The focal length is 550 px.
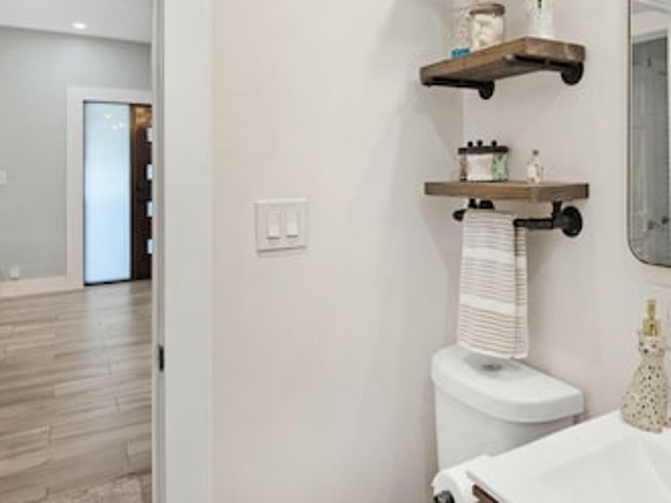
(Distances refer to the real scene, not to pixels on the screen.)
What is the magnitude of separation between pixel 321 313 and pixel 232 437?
0.35 m

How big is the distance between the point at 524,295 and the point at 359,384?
53cm

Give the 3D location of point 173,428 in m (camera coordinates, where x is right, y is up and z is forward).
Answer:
(-0.34, -0.39, 1.40)

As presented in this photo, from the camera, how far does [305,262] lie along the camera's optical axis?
1.49 m

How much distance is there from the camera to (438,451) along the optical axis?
59.3 inches

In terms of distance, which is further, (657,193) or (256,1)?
(256,1)

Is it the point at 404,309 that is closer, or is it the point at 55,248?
the point at 404,309

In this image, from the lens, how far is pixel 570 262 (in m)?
1.30

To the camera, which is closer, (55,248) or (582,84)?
(582,84)

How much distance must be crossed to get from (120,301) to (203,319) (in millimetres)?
4937

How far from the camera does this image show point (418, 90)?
156 centimetres

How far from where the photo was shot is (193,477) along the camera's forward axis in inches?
56.0

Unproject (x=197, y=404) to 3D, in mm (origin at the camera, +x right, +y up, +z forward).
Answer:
(-297, -347, 1408)

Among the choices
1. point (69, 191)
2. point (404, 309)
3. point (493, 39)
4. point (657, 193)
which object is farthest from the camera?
point (69, 191)

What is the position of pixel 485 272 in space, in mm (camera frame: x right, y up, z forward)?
(389, -55, 1369)

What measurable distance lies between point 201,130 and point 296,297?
1.54 ft

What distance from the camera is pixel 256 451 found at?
149 cm

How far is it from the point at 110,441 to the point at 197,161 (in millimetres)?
2288

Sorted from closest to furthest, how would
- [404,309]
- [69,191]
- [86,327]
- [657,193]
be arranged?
[657,193]
[404,309]
[86,327]
[69,191]

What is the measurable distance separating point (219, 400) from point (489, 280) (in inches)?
28.0

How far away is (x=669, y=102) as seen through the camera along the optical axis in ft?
3.26

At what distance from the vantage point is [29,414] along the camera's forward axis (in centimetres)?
351

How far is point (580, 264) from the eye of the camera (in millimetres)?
1268
